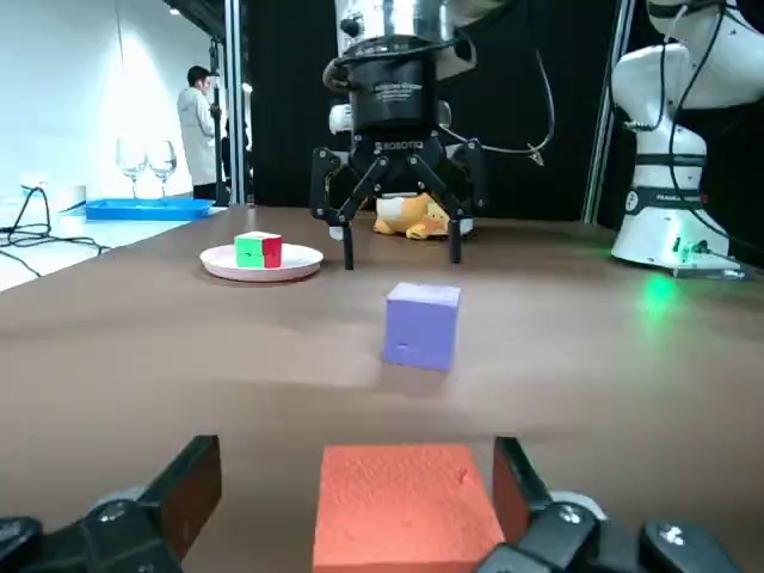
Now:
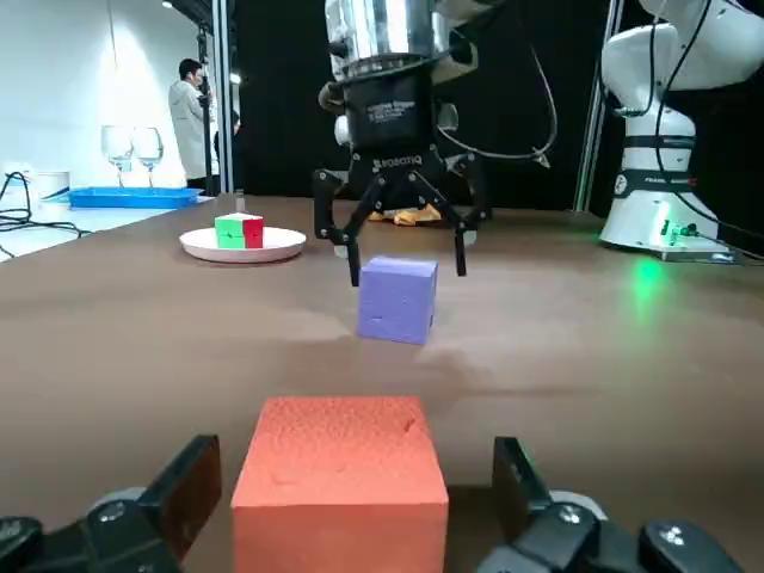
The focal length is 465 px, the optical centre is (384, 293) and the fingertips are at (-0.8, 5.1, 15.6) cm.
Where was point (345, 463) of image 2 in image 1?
[410, 517]
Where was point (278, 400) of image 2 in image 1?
[336, 450]
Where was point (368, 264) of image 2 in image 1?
[393, 291]
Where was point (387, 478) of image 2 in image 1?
[451, 532]
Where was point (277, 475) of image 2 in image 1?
[350, 531]
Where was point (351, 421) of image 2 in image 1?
[408, 473]
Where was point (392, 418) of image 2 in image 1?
[445, 469]
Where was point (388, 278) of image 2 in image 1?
[414, 307]
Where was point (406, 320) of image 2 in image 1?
[432, 348]
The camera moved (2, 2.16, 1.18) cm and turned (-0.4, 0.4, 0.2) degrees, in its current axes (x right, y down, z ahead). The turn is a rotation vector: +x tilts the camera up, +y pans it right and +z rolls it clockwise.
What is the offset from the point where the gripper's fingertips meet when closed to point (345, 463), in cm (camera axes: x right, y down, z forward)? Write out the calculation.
In image 1: (410, 517)
Lens distortion: small
Corrected for the turn = (410, 517) rotated by (0.4, -0.4, -0.2) degrees = (407, 513)
Disparity in x = 407 - 345 = 62 px
Pixels from centre = 407 - 384 = 23 px
Depth = (focal length * move right - pixels from centre * move ahead) / disparity = (465 * 2 - 23 * 1.18) / 62 = (930 - 27.14) / 62 = 902.86 / 62 = 14.6 cm
Right of the camera = (x - centre x) * depth / focal length = (345 - 384) * 14.6 / 465 = -1.2 cm
Down from the camera = (y - centre y) * depth / focal length = (463 - 293) * 14.6 / 465 = 5.3 cm
Offset = (right, down, depth) - fingertips = (-1.2, 5.3, 14.6) - (-0.8, 5.1, 15.6) = (-0.4, 0.2, -1.0) cm
Would the fingertips close on that exact spot? yes
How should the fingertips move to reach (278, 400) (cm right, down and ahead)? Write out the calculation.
In image 1: (336, 450)
Lens distortion: small
Corrected for the turn = (336, 450) rotated by (0.4, -0.4, -0.2) degrees = (333, 447)
Disparity in x = 333 - 278 = 55 px
Pixels from centre = 333 - 384 = -51 px
Depth = (focal length * move right - pixels from centre * move ahead) / disparity = (465 * 2 - (-51) * 1.18) / 55 = (930 - (-60.18)) / 55 = 990.18 / 55 = 18.0 cm
Right of the camera = (x - centre x) * depth / focal length = (278 - 384) * 18.0 / 465 = -4.1 cm
Down from the camera = (y - centre y) * depth / focal length = (400 - 293) * 18.0 / 465 = 4.1 cm
Offset = (right, down, depth) - fingertips = (-4.1, 4.1, 18.0) - (-0.8, 5.1, 15.6) = (-3.3, -1.0, 2.4) cm
Would the fingertips close on that exact spot? no
